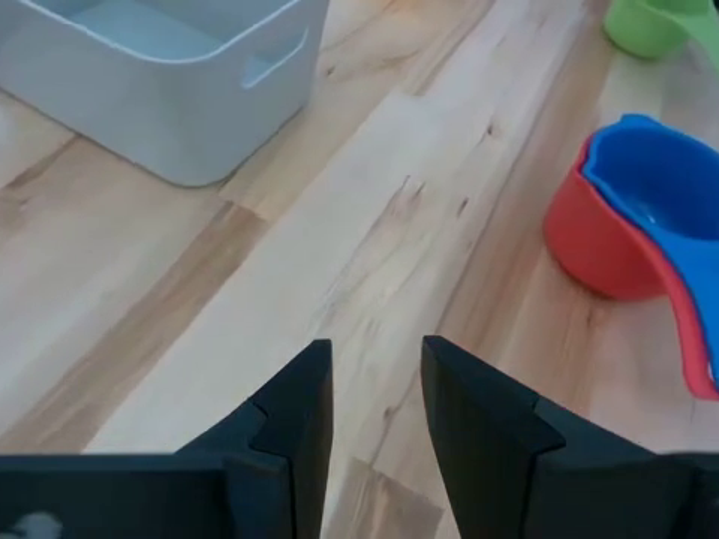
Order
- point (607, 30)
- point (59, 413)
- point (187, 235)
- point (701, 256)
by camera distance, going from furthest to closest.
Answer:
1. point (607, 30)
2. point (187, 235)
3. point (701, 256)
4. point (59, 413)

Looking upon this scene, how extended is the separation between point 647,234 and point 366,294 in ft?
0.415

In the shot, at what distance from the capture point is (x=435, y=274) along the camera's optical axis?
25.4cm

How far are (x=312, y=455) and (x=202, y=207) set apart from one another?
0.209m

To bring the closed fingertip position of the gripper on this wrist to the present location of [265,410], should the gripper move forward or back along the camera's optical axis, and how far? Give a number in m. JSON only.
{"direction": "back", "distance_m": 0.040}

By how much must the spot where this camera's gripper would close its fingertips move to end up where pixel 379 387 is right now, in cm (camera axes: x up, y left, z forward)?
(-3.2, -0.5, 10.4)

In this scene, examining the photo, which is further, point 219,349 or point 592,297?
point 592,297

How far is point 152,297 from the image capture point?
22.0cm

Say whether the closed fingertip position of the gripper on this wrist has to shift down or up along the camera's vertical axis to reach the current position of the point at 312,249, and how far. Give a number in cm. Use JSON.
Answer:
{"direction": "up", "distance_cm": 3.1}

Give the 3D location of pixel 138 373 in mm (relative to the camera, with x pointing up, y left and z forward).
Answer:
(-44, 94, 199)

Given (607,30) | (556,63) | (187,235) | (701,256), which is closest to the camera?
(701,256)

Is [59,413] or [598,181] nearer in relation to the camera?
[59,413]

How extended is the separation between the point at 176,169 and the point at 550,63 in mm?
306

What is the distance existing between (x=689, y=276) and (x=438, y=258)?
0.110m

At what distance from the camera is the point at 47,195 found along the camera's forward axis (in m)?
0.244

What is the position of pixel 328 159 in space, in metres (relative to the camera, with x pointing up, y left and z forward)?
(0.066, 0.019, 0.291)

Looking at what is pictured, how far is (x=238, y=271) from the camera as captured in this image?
23.6 centimetres

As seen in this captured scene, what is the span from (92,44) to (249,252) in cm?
11.4

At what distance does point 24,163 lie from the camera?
0.253 m

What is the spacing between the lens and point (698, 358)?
0.199 m

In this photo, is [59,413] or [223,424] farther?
[59,413]

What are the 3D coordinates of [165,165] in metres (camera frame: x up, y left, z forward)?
(0.055, 0.102, 0.250)

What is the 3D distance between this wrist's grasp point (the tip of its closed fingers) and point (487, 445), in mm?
41

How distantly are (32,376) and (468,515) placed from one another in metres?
0.188

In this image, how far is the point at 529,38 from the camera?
1.348ft

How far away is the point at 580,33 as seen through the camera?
42.8 cm

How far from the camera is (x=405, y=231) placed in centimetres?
26.8
